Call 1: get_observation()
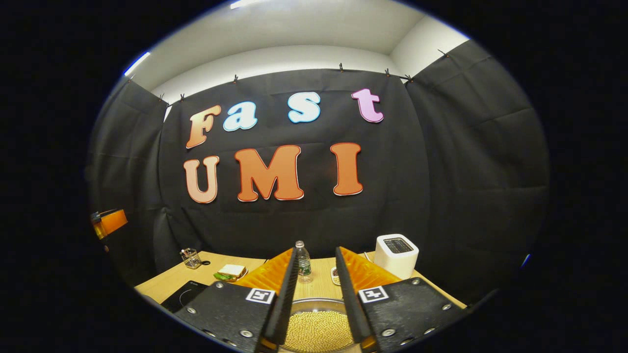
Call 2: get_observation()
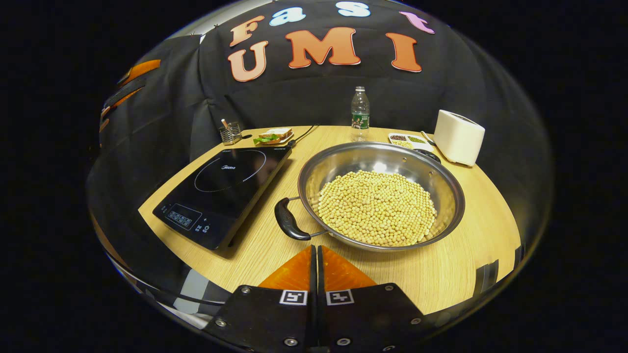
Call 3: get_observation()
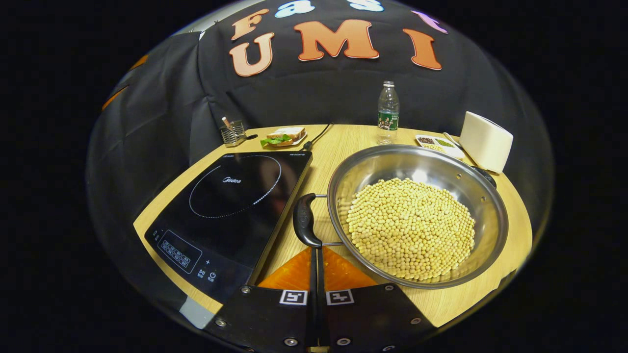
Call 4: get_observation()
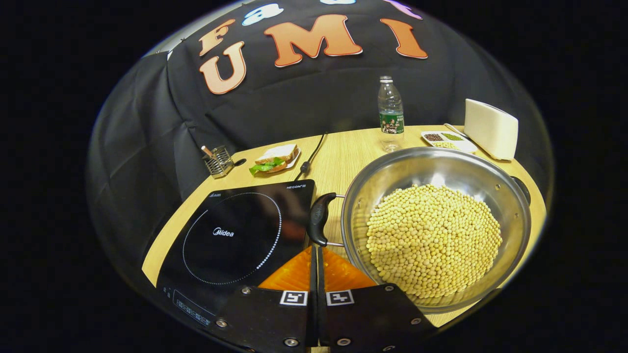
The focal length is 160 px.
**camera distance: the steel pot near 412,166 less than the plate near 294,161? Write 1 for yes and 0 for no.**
1

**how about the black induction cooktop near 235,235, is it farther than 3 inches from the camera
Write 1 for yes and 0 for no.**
1

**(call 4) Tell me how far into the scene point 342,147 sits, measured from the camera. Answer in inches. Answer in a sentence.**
Seen from the camera, point 342,147 lies at a depth of 17.9 inches.

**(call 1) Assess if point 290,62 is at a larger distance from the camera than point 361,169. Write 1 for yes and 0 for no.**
1

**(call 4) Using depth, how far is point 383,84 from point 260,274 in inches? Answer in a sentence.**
Between point 383,84 and point 260,274, the distance is 17.5 inches.

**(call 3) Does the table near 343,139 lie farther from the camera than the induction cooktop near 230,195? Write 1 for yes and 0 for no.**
1

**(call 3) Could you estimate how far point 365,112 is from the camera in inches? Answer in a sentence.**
The distance from the camera to point 365,112 is 24.1 inches.

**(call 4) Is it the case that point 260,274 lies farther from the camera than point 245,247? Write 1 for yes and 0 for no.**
0

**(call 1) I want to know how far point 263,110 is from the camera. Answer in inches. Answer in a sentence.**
Point 263,110 lies at roughly 31.1 inches from the camera.

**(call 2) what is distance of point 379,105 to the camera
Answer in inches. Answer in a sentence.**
Looking through the camera, point 379,105 is about 24.9 inches away.

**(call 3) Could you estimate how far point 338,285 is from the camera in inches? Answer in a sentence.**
The distance from the camera to point 338,285 is 3.2 inches.

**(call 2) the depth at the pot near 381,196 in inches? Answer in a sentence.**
From the look of it, the pot near 381,196 is 10.4 inches from the camera.

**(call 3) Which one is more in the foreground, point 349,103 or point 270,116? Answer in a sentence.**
Looking at point 349,103 and point 270,116, the camera sits closer to point 349,103.

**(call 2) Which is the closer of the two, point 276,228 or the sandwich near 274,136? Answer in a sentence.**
Of point 276,228 and the sandwich near 274,136, the lower depth value goes to point 276,228.

